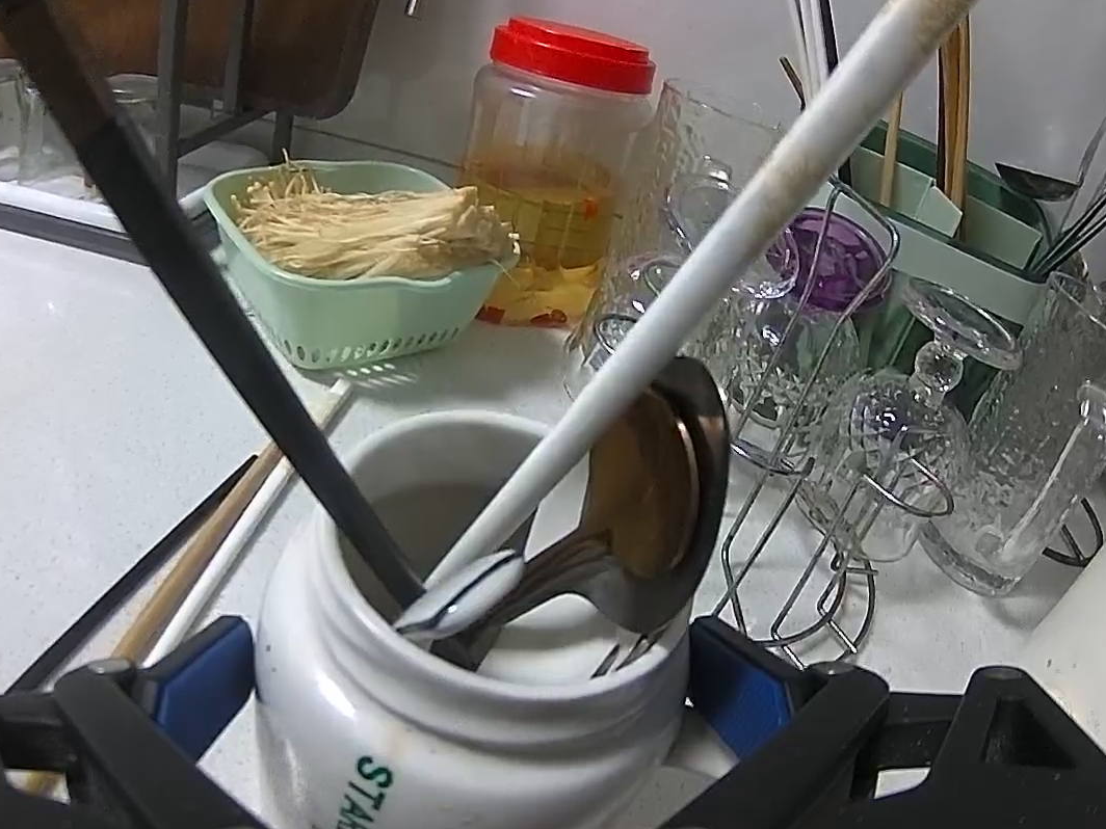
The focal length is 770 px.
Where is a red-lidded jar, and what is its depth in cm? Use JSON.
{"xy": [559, 97], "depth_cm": 36.6}
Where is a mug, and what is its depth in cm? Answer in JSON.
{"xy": [380, 740], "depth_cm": 10.1}
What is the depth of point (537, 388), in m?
0.39
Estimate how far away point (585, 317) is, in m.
0.45
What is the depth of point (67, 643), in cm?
22.2
